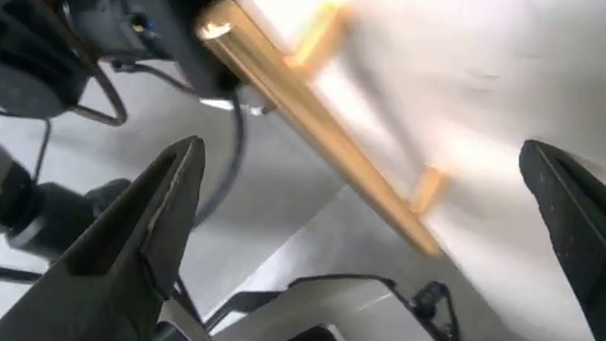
Distance of point <60, 299> from the lens?
7.5 centimeters
Point <311, 250> is how far from the camera?
93.5 centimeters
What is the distance between the camera and point <146, 87>?
64.0 centimeters
